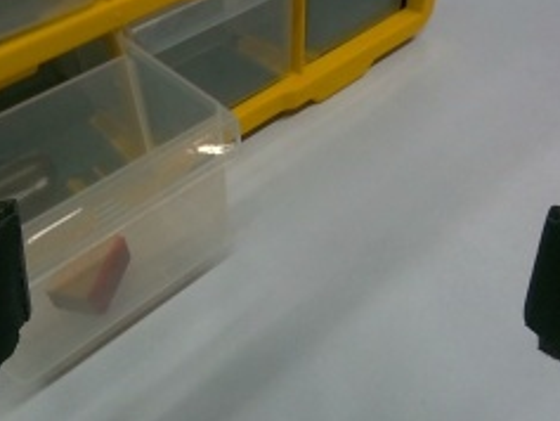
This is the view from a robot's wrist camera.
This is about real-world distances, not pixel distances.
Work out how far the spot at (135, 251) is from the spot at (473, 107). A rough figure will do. Approximately 25 centimeters.
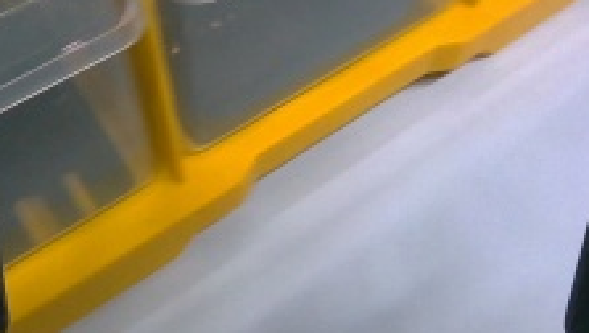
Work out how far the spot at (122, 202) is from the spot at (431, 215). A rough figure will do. Approximately 10 centimeters.
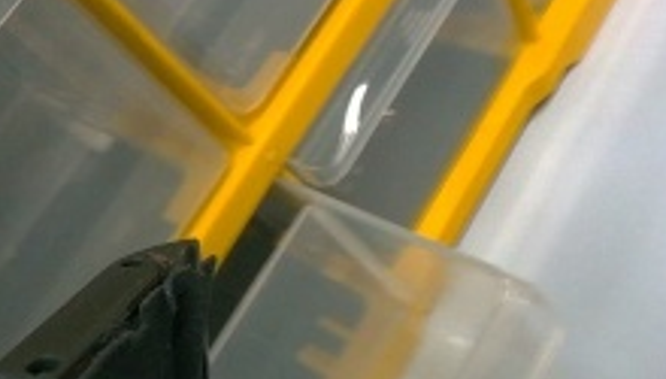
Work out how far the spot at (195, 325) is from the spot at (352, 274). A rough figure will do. Approximately 14 centimeters.
